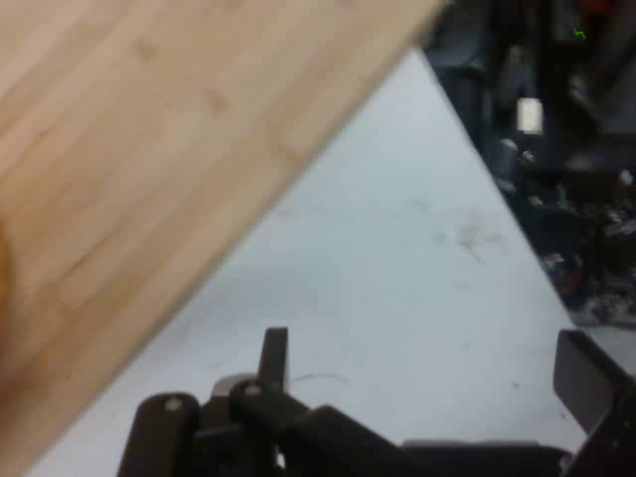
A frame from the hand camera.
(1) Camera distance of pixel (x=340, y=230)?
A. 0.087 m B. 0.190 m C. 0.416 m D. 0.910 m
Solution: C
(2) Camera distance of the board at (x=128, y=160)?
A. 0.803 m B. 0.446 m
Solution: B
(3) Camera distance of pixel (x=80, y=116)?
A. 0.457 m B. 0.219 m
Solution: A
